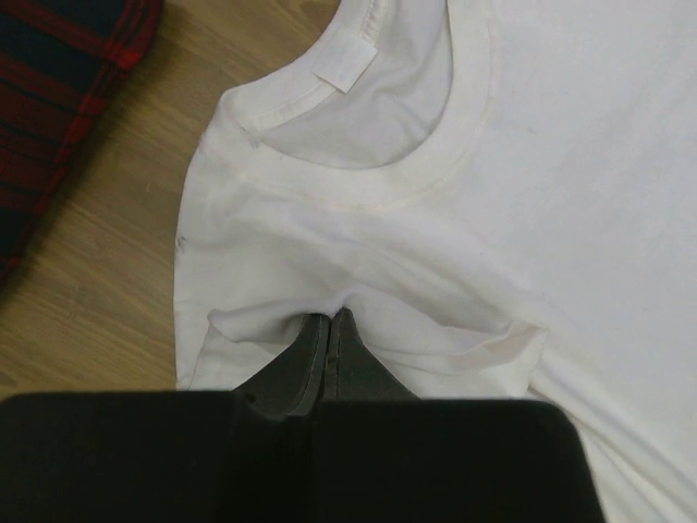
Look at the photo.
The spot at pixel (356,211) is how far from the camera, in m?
0.25 m
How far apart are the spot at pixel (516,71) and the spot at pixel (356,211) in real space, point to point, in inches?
5 in
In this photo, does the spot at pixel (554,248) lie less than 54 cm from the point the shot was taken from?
Yes
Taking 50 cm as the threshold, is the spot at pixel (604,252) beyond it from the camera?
No
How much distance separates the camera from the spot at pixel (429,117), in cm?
25 cm
